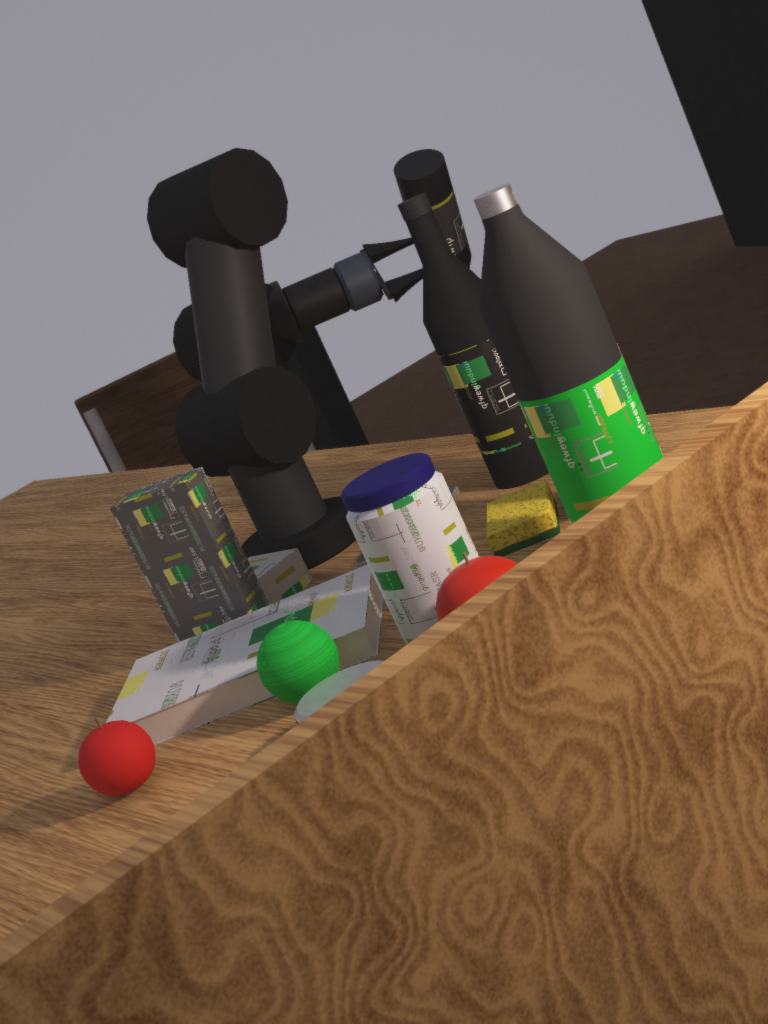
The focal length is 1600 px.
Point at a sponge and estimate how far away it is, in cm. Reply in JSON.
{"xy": [521, 519], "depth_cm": 141.8}
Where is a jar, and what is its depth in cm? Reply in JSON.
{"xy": [408, 536], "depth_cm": 125.1}
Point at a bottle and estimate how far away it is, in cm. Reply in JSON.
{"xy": [560, 358], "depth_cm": 120.9}
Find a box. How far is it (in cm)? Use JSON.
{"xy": [188, 553], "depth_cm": 149.9}
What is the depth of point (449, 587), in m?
1.197
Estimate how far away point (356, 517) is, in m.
1.266
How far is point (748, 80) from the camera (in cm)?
556.5
